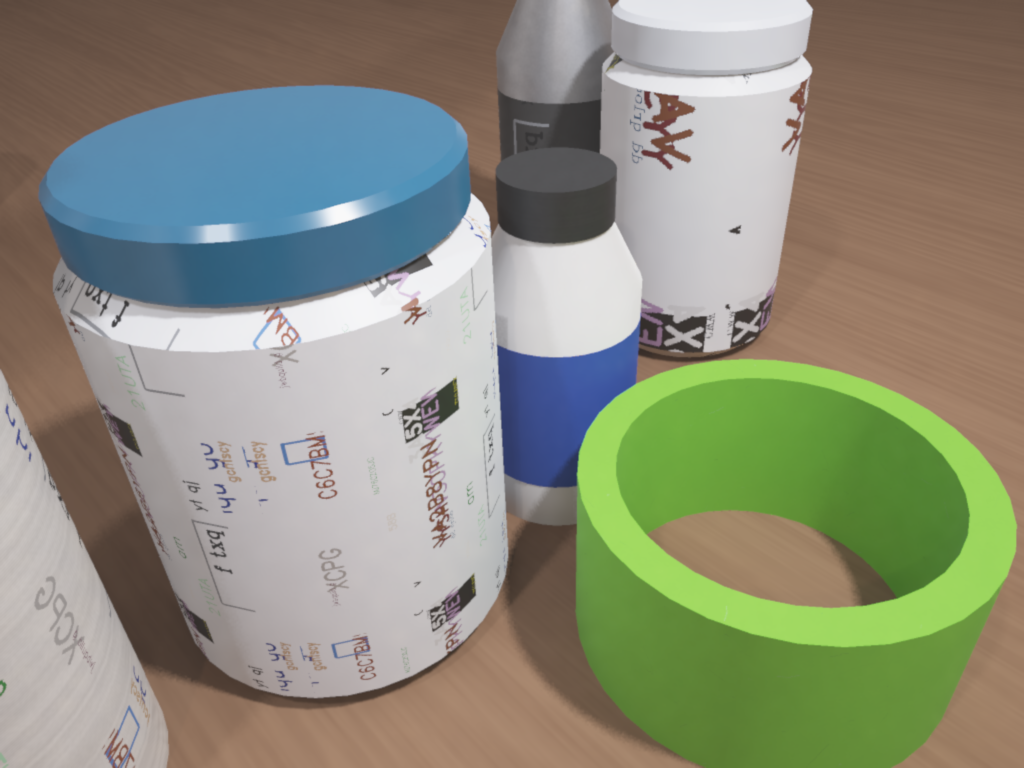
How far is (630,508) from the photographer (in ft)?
0.737

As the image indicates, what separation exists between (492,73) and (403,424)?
1.782ft

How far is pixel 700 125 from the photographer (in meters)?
0.258

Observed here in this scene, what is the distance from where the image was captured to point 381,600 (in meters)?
0.180

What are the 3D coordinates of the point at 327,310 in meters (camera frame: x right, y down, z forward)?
(-0.031, -0.012, 0.141)

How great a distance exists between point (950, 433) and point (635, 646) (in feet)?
0.302

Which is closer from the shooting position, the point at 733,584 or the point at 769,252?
the point at 733,584

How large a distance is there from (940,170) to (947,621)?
0.372 meters

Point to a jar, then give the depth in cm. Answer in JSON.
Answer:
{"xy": [704, 159], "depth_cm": 26.3}

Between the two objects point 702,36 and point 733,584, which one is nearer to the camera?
point 733,584

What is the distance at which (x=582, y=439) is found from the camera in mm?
226

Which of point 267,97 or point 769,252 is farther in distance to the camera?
point 769,252

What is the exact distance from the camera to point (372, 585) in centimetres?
17.6

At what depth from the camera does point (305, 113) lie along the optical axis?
0.176 metres

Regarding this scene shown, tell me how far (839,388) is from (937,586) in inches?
2.58

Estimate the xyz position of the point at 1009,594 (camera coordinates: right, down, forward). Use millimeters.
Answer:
(130, 55, 218)

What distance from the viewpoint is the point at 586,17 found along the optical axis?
304 mm

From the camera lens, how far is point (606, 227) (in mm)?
204
